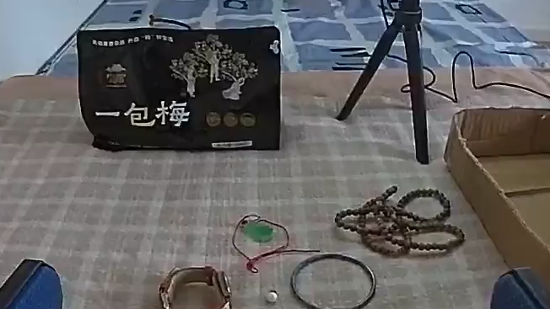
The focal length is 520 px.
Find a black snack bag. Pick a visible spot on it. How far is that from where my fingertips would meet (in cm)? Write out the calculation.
Where the fingertips would meet: at (269, 255), depth ≈ 13.1 cm
Black snack bag: at (181, 91), depth ≈ 59.0 cm
Forward = object depth − fingertip depth = 59.0 − 13.1 = 45.9 cm
Right of the fingertips ≈ -10.1 cm
Down from the fingertips ≈ -6.7 cm
Straight-line distance = √(forward² + right² + down²) = √(45.9² + (-10.1)² + (-6.7)²) = 47.5 cm
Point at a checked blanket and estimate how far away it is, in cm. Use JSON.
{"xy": [118, 230], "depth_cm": 48.0}
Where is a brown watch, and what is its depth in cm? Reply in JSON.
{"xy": [196, 299], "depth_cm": 40.8}
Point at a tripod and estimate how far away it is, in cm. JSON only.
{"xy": [412, 45], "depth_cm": 59.1}
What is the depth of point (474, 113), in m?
0.564
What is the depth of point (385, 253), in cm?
45.3
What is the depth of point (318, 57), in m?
0.922
